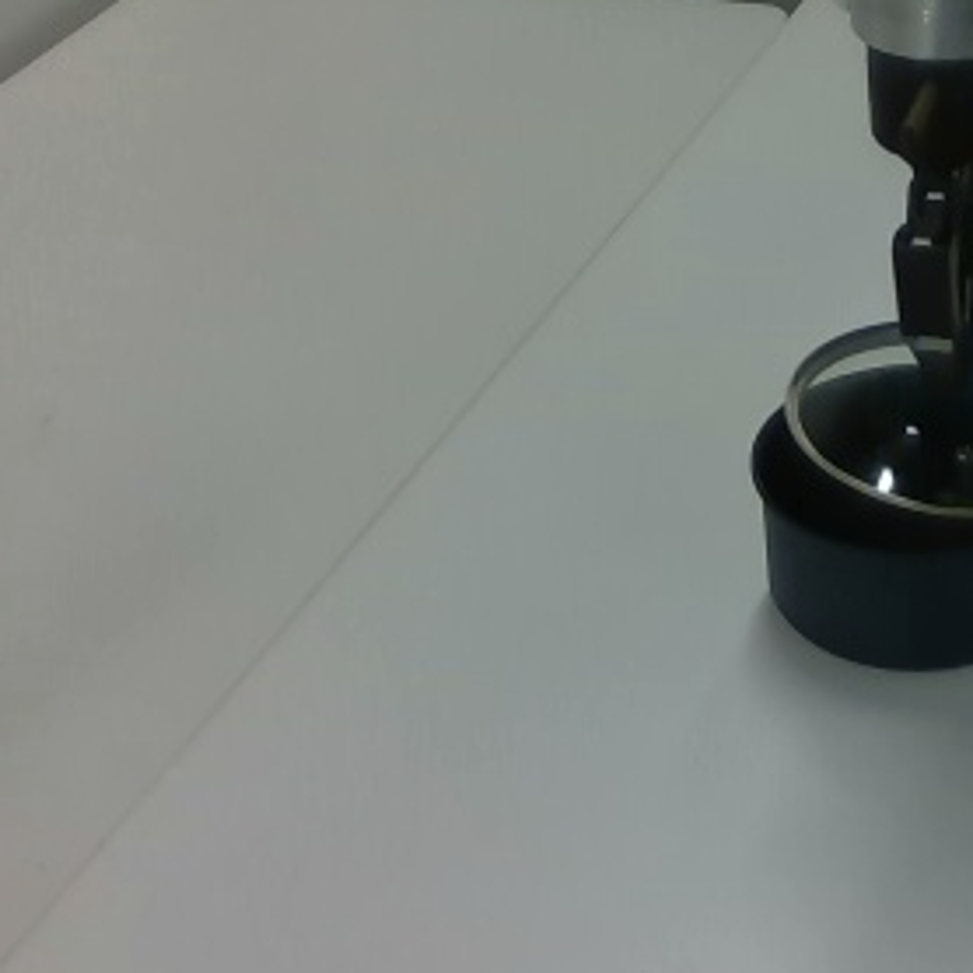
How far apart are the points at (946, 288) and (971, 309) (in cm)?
11.7
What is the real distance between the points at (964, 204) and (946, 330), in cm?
5.8
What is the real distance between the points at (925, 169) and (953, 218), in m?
0.026
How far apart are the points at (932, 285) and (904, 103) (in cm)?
8.2
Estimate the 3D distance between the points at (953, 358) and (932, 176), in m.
0.100
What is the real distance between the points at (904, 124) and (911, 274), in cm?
6.7
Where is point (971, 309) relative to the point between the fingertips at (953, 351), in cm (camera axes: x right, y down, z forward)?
1.0, -2.2, 1.6
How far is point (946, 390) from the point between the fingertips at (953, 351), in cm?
3.4
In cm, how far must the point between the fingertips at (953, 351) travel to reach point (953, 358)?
4.0
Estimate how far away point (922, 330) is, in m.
0.986
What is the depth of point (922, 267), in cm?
95.6
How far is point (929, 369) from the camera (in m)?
1.019
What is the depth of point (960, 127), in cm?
94.3
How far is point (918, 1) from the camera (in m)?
0.904
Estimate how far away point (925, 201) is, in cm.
96.9
